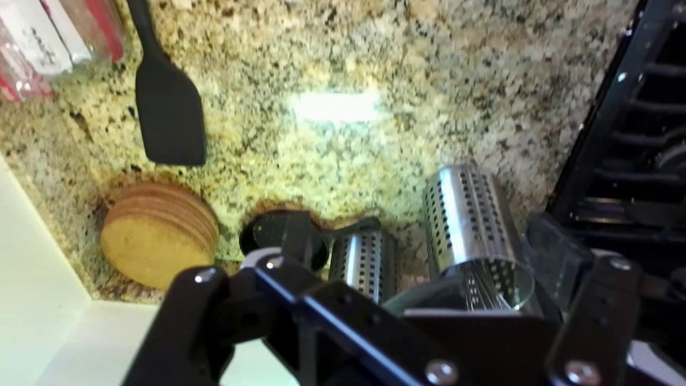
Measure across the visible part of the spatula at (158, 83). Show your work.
Real size ≈ 7.9 cm
Opposite edges: (135, 87), (189, 79)
Size in the image = sqrt((189 - 135)^2 + (87 - 79)^2) = 55 px
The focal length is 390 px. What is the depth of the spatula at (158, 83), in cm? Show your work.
Depth = focal length * real size / size in the image = 390 * 7.9 / 55 = 56.0 cm
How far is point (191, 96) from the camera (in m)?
0.544
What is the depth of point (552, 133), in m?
0.537
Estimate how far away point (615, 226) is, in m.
0.607
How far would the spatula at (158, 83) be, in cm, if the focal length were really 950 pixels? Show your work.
Depth = focal length * real size / size in the image = 950 * 7.9 / 55 = 136.5 cm
